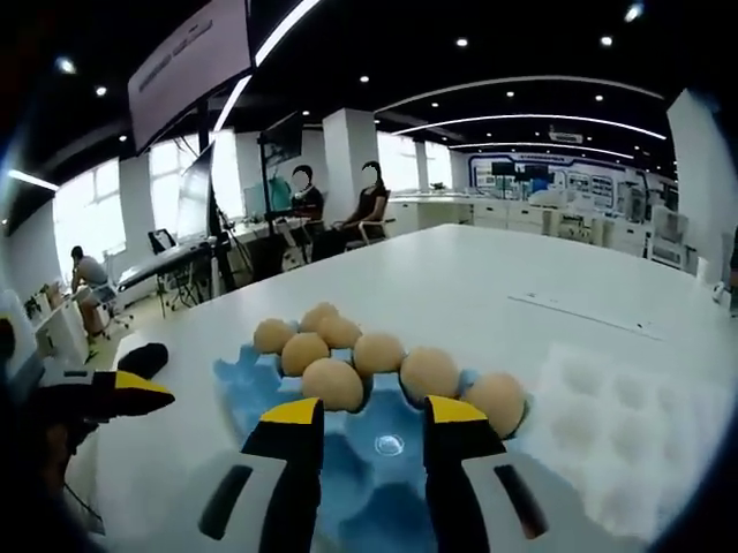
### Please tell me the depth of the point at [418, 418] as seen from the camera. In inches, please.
5.5in

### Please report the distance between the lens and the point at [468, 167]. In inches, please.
226.4in

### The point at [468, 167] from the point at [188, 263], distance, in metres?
6.916m

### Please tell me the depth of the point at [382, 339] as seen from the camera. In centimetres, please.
17.8cm

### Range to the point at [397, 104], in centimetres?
360.1cm

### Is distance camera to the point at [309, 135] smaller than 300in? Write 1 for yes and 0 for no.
1

